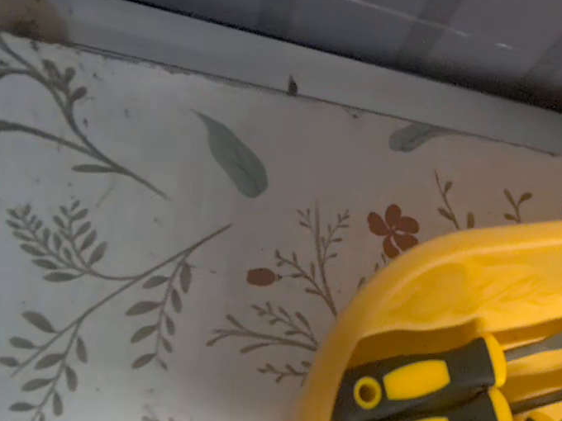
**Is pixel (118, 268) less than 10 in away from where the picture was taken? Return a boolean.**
true

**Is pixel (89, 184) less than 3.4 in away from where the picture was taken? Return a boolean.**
false

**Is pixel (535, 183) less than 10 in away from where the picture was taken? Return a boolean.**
true

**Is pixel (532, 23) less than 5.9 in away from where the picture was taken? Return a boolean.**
false

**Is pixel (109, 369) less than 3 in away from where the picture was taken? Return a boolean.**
false

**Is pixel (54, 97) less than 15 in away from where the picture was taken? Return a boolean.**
true

